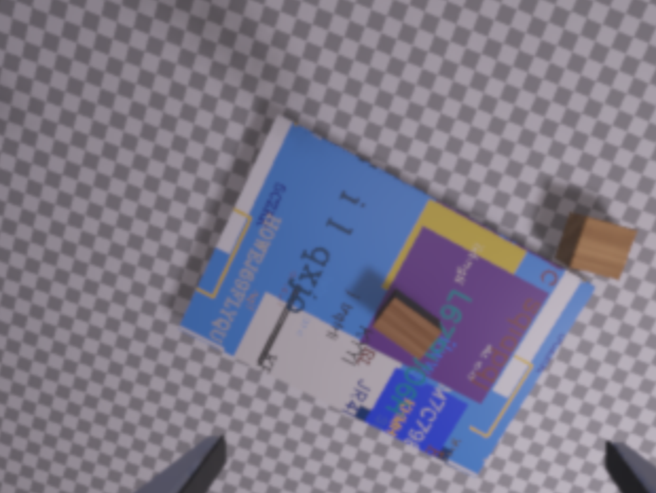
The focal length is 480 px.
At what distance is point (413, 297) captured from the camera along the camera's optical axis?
25.8 centimetres

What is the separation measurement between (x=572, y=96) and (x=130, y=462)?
341mm

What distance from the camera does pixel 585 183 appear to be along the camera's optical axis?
9.67 inches

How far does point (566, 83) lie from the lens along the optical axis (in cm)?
24.0

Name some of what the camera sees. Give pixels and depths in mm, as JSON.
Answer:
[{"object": "book", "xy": [341, 269], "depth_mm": 262}, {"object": "block", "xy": [407, 324], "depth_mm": 240}]

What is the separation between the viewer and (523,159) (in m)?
0.250

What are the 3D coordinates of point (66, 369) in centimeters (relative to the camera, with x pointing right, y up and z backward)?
(-15.4, -7.5, -31.6)

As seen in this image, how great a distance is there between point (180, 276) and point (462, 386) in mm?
174

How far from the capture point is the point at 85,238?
0.300 m

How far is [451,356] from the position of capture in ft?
0.850

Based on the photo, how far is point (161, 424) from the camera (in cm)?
31.2

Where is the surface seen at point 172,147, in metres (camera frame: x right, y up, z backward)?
(-0.082, 0.054, -0.283)

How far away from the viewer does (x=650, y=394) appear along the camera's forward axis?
0.841 feet
